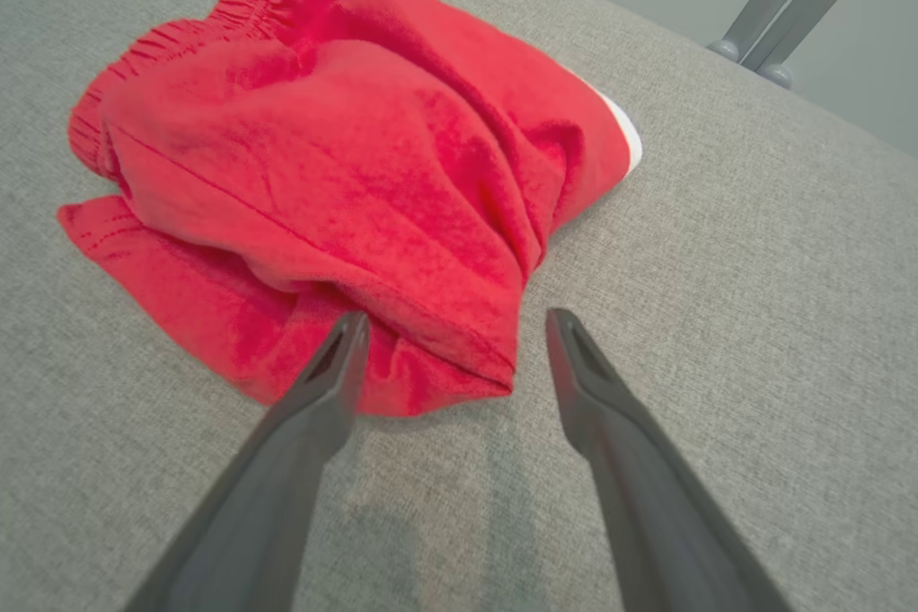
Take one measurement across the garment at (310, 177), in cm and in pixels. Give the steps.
Real size ≈ 14.6 cm
Endpoints: (109, 67), (520, 292)
Size in the image = √((520 - 109)² + (292 - 67)²) = 469 px
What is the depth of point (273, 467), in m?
0.068
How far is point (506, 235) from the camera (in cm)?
12.9
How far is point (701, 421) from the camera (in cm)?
15.3
